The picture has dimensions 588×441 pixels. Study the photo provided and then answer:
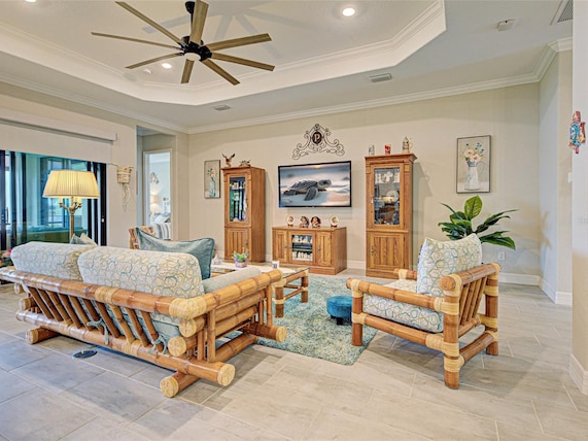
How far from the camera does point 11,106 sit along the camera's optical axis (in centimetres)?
435

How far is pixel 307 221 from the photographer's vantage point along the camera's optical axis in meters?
5.97

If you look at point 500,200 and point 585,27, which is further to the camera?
point 500,200

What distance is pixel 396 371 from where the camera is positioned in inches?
86.1

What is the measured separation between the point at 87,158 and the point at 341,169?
170 inches

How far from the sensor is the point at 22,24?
11.8 ft

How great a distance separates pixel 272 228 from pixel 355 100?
2.66m

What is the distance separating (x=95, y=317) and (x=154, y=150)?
5851 millimetres

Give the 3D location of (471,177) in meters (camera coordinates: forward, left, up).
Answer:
(4.90, -2.66, 0.64)

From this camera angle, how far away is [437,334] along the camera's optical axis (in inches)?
83.4

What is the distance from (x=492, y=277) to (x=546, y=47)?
3093mm

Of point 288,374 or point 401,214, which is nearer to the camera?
point 288,374

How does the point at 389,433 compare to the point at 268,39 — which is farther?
the point at 268,39

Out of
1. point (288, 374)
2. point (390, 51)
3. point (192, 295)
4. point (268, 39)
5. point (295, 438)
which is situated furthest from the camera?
point (390, 51)

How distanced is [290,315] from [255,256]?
3.14 metres

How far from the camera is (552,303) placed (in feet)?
12.3

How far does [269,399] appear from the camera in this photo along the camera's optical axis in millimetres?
1850

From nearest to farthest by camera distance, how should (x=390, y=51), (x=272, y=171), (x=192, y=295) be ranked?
(x=192, y=295) < (x=390, y=51) < (x=272, y=171)

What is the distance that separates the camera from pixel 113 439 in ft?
4.97

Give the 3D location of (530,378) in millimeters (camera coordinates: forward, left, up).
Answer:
(2108, -1520, -1016)

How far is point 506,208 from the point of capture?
475cm

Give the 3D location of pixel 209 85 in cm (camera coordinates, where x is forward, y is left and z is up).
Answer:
(534, 142, 227)

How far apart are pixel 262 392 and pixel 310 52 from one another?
13.4 ft
